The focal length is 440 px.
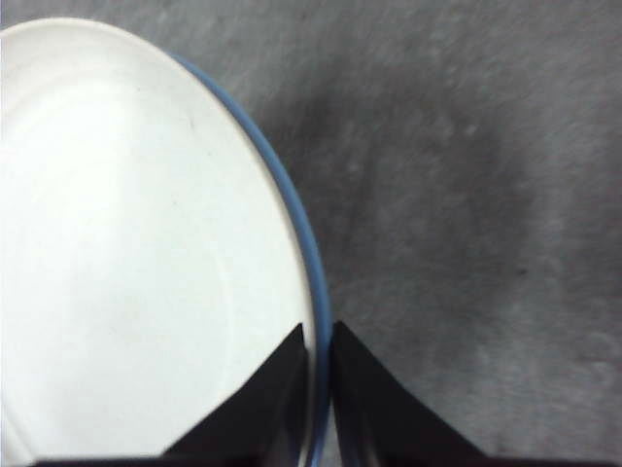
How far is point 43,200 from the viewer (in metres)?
0.183

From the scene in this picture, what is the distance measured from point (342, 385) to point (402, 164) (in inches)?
6.99

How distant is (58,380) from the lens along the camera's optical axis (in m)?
0.184

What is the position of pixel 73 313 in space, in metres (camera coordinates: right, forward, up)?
(-0.100, 0.180, -0.033)

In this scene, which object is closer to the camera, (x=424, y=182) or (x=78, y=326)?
(x=78, y=326)

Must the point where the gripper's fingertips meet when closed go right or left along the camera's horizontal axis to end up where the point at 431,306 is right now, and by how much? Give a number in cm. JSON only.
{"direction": "right", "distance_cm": 5.7}

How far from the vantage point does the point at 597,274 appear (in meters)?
0.197

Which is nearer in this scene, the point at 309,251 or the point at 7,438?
the point at 309,251

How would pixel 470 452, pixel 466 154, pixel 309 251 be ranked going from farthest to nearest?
pixel 466 154 > pixel 309 251 > pixel 470 452

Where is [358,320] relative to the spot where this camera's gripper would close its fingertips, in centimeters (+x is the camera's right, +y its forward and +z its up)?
(2.1, 11.7, -1.9)

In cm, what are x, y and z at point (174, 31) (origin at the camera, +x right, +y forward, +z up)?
(-12.7, 38.8, 17.6)

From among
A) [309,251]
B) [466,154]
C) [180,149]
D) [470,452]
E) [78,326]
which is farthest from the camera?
[466,154]

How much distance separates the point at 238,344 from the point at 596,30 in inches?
9.30

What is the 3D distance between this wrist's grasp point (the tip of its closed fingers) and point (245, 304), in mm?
36

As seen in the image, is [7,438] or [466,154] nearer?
[7,438]

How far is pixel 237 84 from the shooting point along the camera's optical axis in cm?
33.5

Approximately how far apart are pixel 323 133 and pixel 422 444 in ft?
0.785

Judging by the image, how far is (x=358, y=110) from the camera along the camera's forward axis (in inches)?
10.99

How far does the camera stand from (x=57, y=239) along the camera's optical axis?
0.181m

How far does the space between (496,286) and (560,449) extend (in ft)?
0.240

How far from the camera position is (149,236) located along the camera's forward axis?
0.164 m

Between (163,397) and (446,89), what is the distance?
216 mm

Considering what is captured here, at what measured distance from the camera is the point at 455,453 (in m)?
0.066

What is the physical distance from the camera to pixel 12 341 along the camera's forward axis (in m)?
0.192

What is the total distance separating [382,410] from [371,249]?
0.172 meters

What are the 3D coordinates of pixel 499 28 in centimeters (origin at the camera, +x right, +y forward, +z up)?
(10.3, 25.1, 11.6)

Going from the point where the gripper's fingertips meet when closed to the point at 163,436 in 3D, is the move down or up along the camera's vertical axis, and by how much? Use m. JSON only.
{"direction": "down", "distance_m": 0.045}
